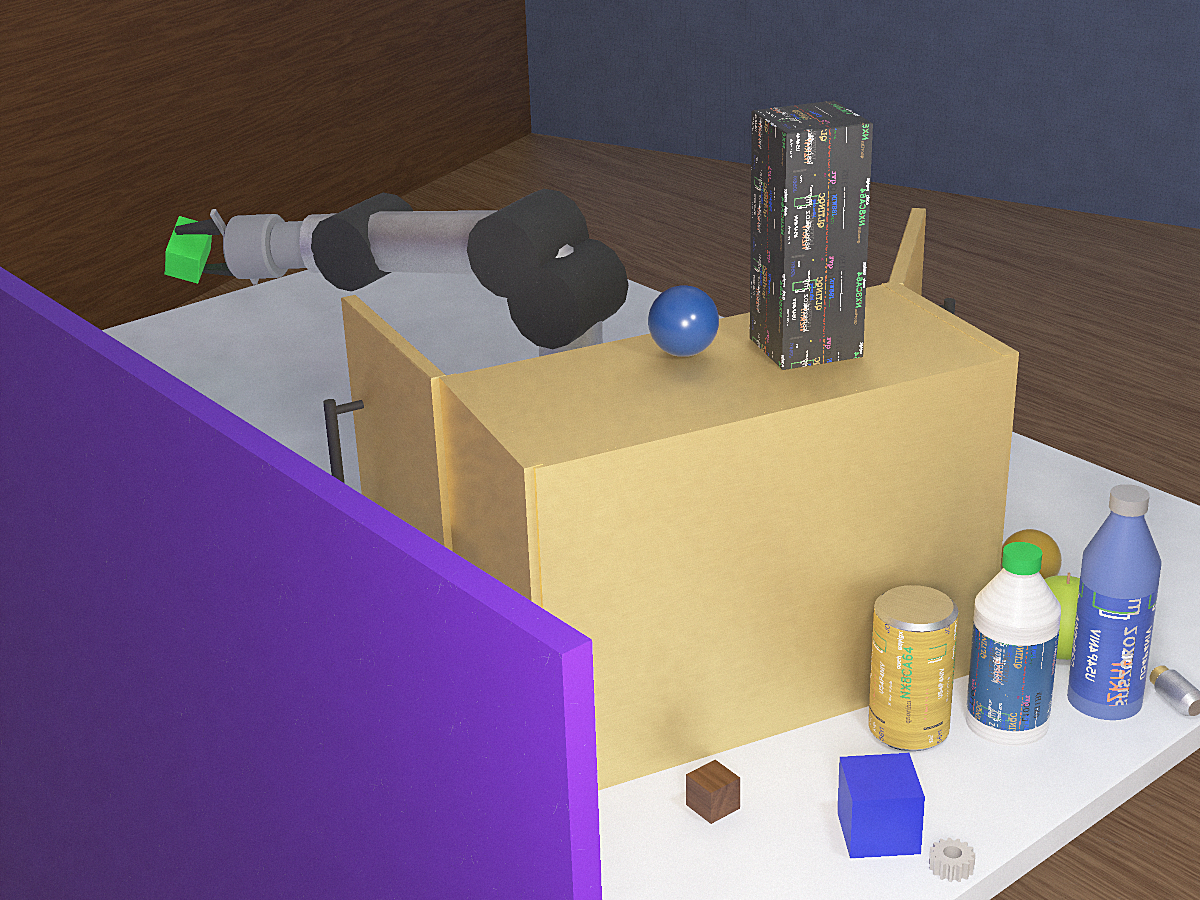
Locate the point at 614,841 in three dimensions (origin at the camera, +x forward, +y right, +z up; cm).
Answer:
(130.9, 1.1, -29.7)

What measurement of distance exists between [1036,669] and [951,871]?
197 millimetres

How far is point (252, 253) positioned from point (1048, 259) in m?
2.963

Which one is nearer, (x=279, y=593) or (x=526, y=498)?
(x=279, y=593)

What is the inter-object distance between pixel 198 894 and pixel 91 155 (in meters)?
2.929

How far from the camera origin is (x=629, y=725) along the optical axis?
1.350 meters

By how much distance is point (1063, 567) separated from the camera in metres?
1.645

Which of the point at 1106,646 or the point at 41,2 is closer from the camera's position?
the point at 1106,646

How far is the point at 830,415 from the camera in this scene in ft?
4.295

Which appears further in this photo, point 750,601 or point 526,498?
point 750,601

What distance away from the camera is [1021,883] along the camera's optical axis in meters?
2.380

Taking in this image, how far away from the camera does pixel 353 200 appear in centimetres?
492.9

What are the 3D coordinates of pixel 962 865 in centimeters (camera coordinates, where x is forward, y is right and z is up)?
(125.4, 26.4, -30.2)

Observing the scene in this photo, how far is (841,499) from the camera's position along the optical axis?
134.8 cm

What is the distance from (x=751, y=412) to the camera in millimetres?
1287

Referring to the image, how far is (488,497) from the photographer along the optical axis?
130.8 centimetres

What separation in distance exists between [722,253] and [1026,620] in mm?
3333
